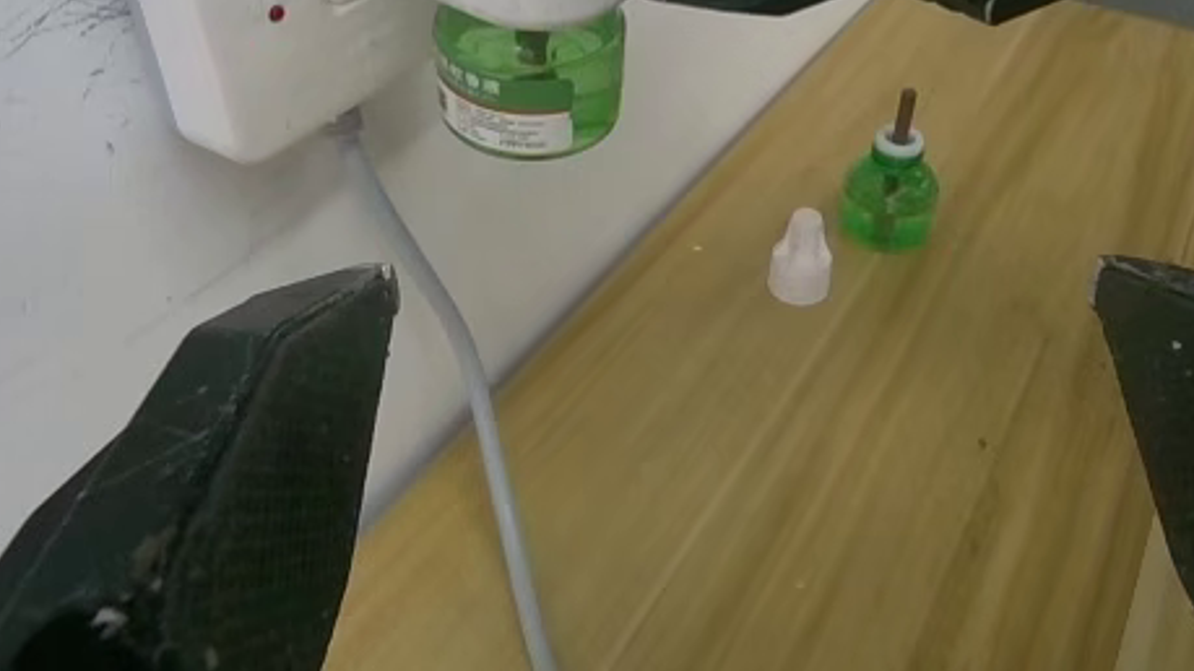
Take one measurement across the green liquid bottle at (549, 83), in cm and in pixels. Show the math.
True size ≈ 3.9 cm
Opposite edges: (439, 82), (621, 85)
Size in the image = √((621 - 439)² + (85 - 82)²) = 182 px
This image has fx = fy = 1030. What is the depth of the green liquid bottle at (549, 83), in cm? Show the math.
Depth = focal length × true size / size in the image = 1030 × 3.9 / 182 = 22.1 cm
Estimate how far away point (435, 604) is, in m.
0.335
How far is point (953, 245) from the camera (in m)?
0.468
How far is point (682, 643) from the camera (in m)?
0.326
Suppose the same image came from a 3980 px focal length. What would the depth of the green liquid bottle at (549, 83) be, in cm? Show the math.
Depth = focal length × true size / size in the image = 3980 × 3.9 / 182 = 85.3 cm
